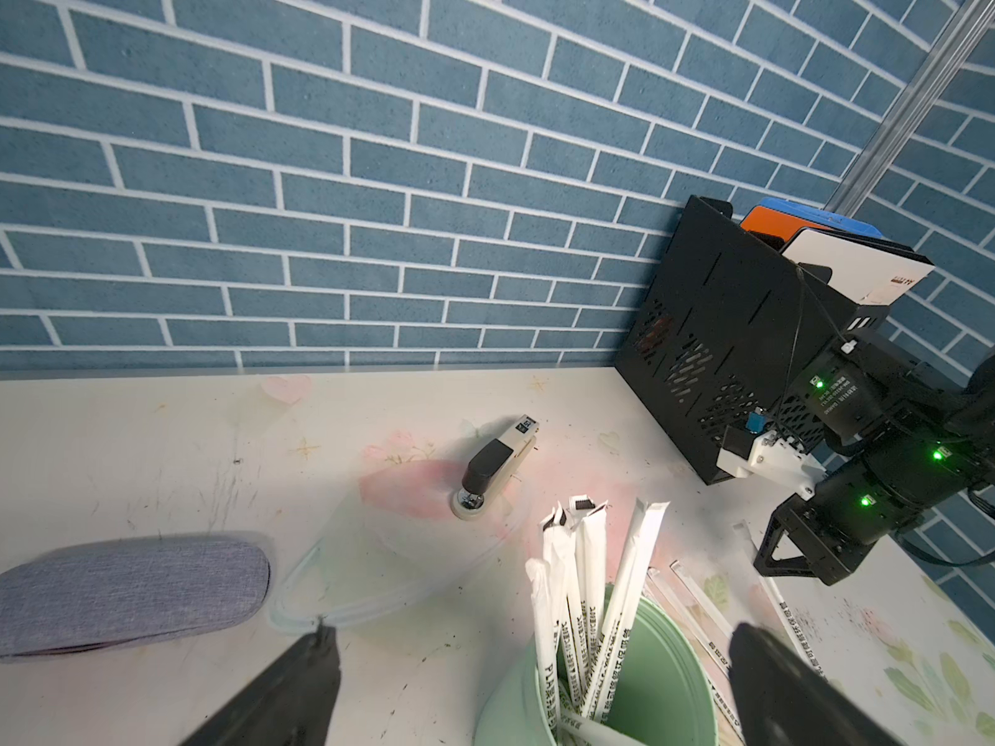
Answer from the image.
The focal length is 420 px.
**Question:** Which vertical edge of the frame is not the closest one to the mint-green cup, right or left?
**Answer:** Left.

**Question:** If this picture were projected onto a translucent screen, which side would the mint-green cup be on for someone watching from behind it: left or right?
**Answer:** Left.

**Question:** Suppose the planner mirrors the frame horizontally. Which side, left or right, holds the grey pouch?
**Answer:** Right.

**Question:** From the camera's point of view, which way should the gripper move to reach the grey pouch, left or right?
**Answer:** Left.

**Question:** If the picture were mirrored top-to-bottom, would the mint-green cup then sit nearer the top edge than the grey pouch?
**Answer:** Yes.

